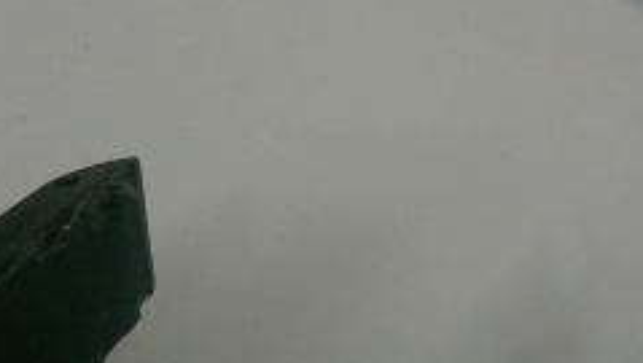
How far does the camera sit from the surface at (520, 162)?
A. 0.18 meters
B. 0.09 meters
A.
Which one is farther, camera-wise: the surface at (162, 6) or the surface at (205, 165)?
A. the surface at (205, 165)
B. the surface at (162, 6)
B.
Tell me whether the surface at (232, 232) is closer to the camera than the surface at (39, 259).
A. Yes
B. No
B.
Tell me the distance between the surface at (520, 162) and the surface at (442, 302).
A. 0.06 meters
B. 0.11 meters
A.
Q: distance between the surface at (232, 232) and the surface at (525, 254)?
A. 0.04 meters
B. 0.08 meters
B.
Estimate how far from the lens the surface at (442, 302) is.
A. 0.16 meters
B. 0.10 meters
A.
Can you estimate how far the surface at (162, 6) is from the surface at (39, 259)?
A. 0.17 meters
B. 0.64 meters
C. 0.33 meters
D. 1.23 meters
A.
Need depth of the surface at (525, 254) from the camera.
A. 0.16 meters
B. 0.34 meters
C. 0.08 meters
A.
